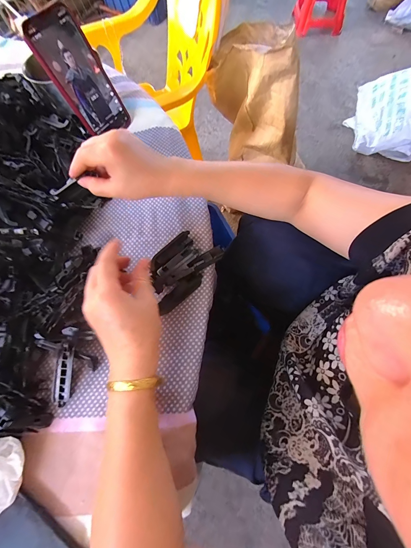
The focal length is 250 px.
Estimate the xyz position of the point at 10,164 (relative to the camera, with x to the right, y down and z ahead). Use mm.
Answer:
(-280, -156, 364)

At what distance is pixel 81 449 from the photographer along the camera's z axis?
0.907ft

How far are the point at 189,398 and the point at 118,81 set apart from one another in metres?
0.555

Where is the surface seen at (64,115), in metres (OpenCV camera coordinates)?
(-0.234, -0.262, 0.420)

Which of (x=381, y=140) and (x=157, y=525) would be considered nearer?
(x=157, y=525)

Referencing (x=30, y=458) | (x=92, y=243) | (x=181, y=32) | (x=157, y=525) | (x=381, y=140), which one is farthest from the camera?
(x=381, y=140)

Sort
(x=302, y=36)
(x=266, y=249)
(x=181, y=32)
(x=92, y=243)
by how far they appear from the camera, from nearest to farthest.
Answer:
(x=92, y=243), (x=266, y=249), (x=181, y=32), (x=302, y=36)

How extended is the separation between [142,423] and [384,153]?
169.9 cm

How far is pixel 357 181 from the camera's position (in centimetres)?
140.3

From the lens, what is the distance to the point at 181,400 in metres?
0.286

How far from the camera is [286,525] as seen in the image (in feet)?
0.668

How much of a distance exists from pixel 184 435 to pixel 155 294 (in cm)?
16.5

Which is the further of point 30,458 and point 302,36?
point 302,36

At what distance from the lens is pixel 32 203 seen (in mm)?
324

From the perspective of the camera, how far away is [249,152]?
101.7 centimetres

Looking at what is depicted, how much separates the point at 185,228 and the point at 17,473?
331 mm

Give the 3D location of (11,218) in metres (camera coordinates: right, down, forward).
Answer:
(-0.253, -0.072, 0.330)

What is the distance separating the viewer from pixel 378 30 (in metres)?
1.828

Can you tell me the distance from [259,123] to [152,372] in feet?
3.181

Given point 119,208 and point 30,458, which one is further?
point 119,208

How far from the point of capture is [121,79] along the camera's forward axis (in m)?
0.480

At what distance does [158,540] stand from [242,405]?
8.85 inches

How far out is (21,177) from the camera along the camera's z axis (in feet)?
1.131
